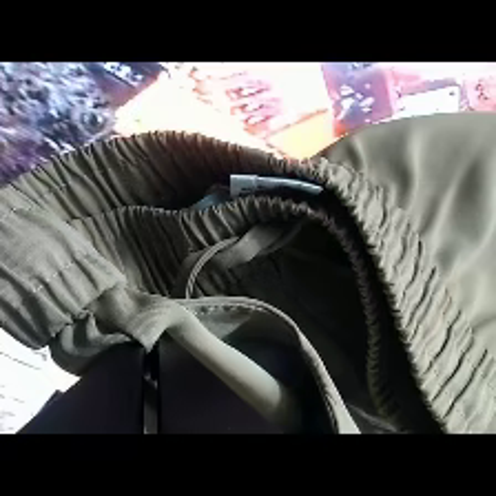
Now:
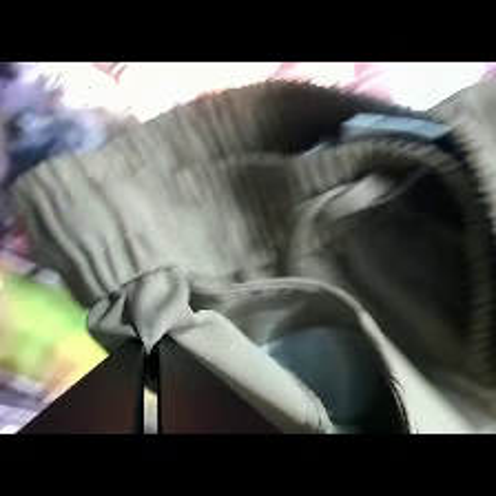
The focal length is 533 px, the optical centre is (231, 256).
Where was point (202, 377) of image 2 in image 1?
on the gripper
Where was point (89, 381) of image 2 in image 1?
on the gripper
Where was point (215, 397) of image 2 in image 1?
on the gripper
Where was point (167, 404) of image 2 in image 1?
on the gripper
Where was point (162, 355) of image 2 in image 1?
on the gripper
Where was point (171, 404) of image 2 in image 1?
on the gripper
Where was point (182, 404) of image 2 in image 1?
on the gripper
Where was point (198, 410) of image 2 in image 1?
on the gripper
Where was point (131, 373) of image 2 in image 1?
on the gripper
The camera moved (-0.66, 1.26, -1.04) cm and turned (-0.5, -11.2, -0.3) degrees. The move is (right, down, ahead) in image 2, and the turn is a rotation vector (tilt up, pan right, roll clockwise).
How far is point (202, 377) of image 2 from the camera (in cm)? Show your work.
In image 1: it moves with the camera, so can't triangulate
Estimated depth ~ 12.5 cm
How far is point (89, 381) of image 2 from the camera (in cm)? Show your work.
In image 1: it moves with the camera, so can't triangulate
Estimated depth ~ 12.0 cm
